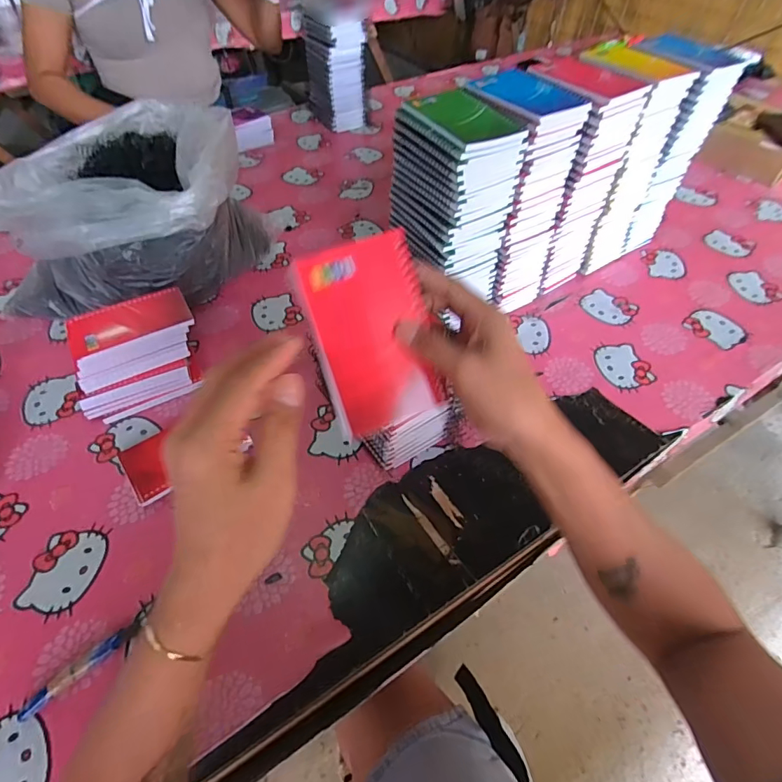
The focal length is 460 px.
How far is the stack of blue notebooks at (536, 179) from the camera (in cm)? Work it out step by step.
Opposite edges: (501, 71), (530, 302)
Actual span ≈ 32.4 cm
Span in the image = sqrt((530 - 501)^2 + (302 - 71)^2) = 233 px
Distance from the camera = focal length * actual span / span in the image = 460 * 32.4 / 233 = 64.0 cm
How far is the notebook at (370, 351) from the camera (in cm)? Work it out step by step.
Opposite edges: (342, 244), (402, 420)
Actual span ≈ 13.5 cm
Span in the image = sqrt((402 - 342)^2 + (420 - 244)^2) = 186 px
Distance from the camera = focal length * actual span / span in the image = 460 * 13.5 / 186 = 33.4 cm
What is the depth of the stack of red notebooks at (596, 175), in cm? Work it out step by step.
Opposite edges: (572, 56), (581, 273)
Actual span ≈ 31.7 cm
Span in the image = sqrt((581 - 572)^2 + (273 - 56)^2) = 217 px
Distance from the camera = focal length * actual span / span in the image = 460 * 31.7 / 217 = 67.2 cm
